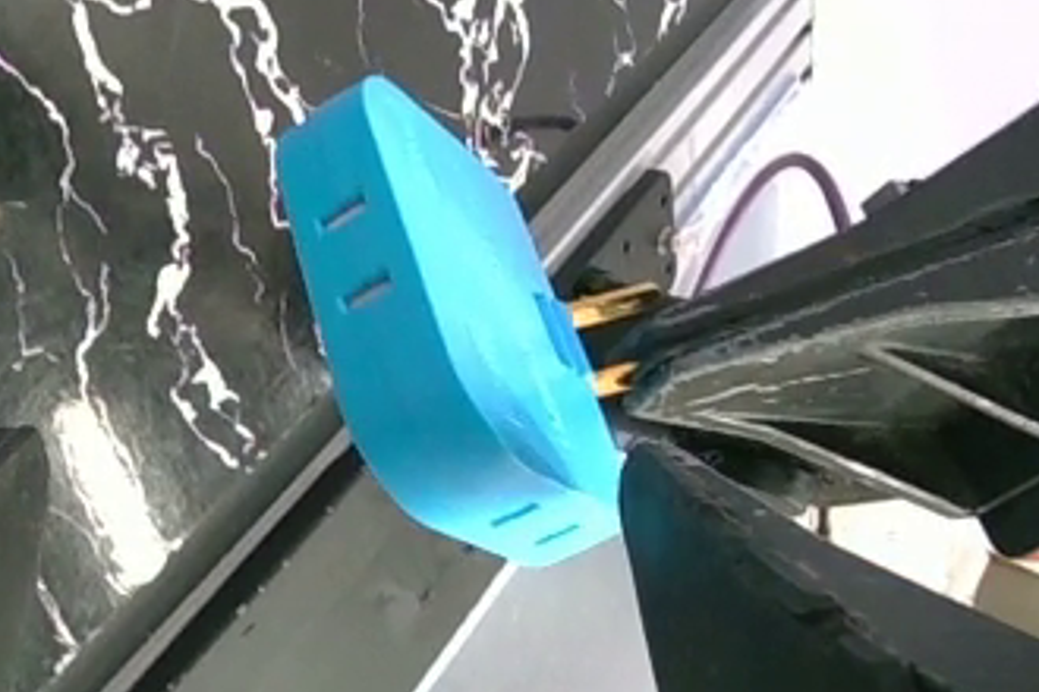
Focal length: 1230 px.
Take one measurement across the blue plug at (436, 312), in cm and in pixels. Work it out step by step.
True size: about 6.8 cm
Edges: (352, 90), (532, 563)
Size in the image = sqrt((532 - 352)^2 + (563 - 90)^2) = 506 px
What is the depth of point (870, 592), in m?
0.094
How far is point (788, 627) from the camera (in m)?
0.092
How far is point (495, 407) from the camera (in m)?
0.147
